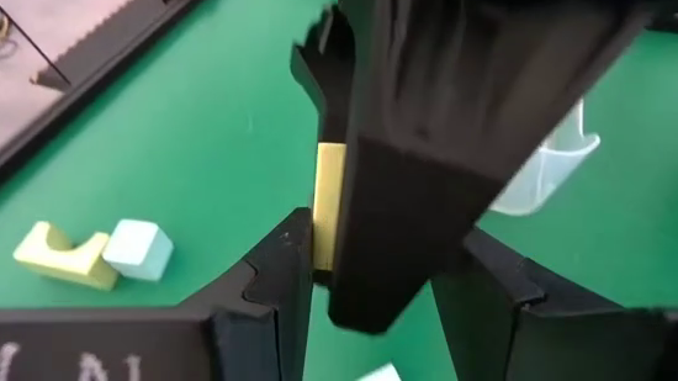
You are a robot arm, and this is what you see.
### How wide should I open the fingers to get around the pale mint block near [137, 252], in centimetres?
4.2 cm

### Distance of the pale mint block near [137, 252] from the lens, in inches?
10.2 in

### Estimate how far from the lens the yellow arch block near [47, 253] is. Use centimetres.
26.4 cm

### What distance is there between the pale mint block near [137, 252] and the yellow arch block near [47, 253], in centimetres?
6.3 cm

